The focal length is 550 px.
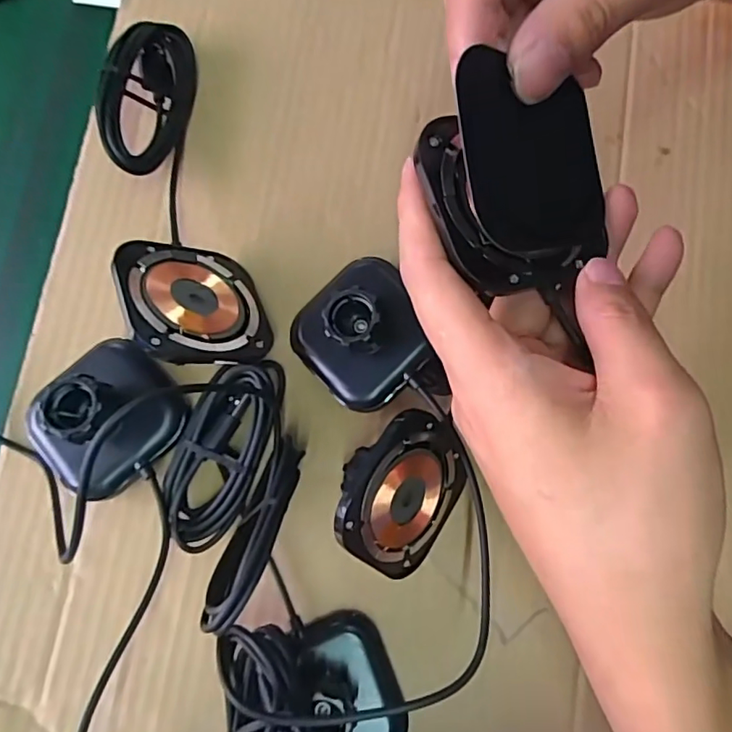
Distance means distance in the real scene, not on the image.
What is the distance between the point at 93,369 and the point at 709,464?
0.778 ft

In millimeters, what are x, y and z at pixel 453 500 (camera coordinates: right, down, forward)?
(39, 59, 240)

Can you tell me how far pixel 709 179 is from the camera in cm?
26.4

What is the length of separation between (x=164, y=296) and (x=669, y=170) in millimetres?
249

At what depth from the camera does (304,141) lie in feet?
0.91

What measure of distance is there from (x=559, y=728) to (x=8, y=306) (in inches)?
13.48

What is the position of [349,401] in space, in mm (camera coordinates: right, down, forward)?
(-6, 16, 243)

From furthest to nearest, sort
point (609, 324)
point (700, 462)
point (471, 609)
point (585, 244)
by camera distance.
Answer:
1. point (471, 609)
2. point (585, 244)
3. point (609, 324)
4. point (700, 462)

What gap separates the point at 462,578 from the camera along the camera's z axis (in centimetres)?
24.1

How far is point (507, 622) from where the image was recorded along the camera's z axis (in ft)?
0.78

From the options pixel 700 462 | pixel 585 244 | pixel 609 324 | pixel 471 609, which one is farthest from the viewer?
pixel 471 609

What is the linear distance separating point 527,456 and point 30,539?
0.22 m

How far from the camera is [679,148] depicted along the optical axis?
0.874 feet

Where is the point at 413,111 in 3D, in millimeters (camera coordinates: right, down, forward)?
(25, -129, 276)

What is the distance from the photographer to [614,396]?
0.14 m

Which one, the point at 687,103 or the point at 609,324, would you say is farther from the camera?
the point at 687,103

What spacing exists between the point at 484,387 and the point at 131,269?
0.15 meters

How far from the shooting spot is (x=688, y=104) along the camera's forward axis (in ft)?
0.88

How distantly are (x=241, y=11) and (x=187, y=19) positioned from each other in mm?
29

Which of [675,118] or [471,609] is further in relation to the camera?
[675,118]

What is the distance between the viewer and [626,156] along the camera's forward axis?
0.871ft

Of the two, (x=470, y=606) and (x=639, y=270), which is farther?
(x=470, y=606)

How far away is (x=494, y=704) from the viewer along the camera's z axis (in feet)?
0.76
